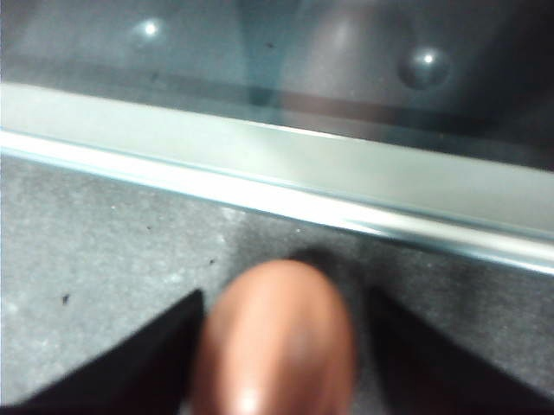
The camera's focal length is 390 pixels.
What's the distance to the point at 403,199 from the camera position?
8.5 cm
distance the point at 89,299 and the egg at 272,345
8.2 cm
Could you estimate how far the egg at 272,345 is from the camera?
8.4 cm
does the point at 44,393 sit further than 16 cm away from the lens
No
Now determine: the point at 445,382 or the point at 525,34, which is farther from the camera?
The point at 525,34
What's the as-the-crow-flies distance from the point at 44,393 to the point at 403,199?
7.9 cm
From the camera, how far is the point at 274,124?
13.9 cm
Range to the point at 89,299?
13.4 cm
